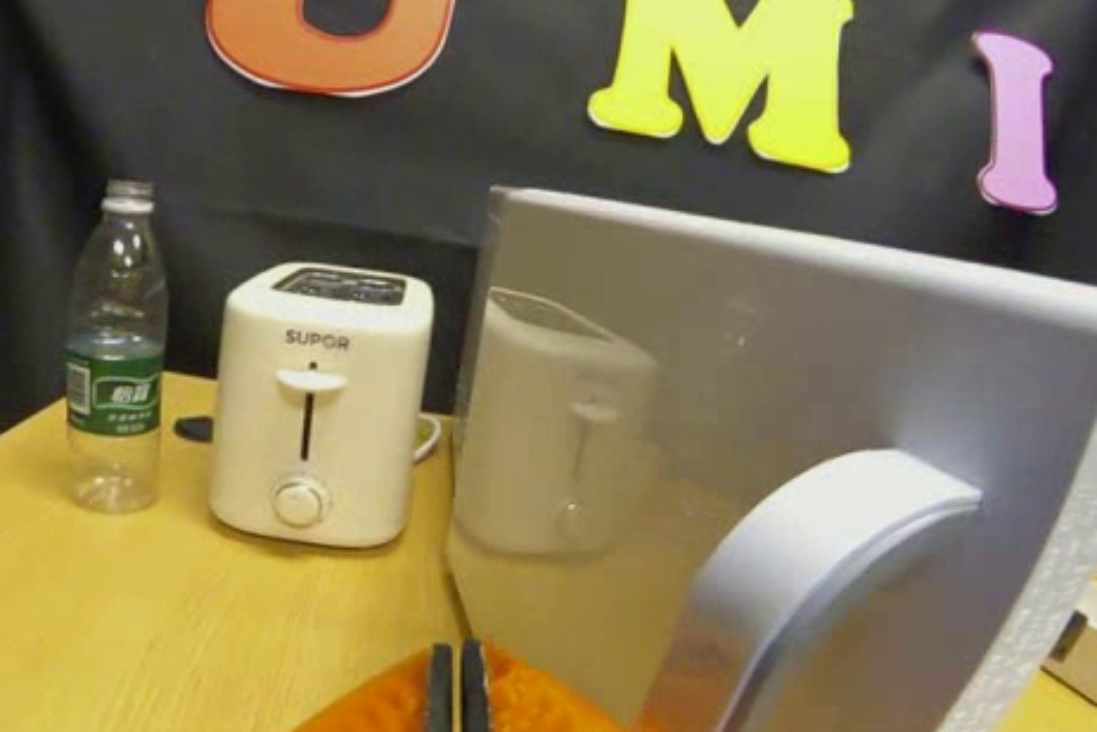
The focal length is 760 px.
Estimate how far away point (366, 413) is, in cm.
40.5
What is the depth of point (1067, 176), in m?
0.843
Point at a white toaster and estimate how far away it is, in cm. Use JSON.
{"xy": [328, 323], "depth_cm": 39.7}
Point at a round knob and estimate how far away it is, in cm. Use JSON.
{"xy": [294, 501], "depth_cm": 40.5}
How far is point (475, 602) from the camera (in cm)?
33.8
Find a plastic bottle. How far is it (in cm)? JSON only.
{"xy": [117, 287], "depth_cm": 39.8}
